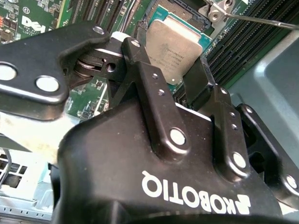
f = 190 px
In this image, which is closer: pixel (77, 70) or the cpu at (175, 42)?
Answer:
Pixel (77, 70)
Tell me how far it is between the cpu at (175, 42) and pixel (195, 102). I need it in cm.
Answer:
About 4.9cm
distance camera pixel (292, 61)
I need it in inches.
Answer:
About 7.3in
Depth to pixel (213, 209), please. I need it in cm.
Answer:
About 6.9cm
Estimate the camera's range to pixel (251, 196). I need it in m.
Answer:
About 0.081m
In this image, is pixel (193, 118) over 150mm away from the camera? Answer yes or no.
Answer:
No
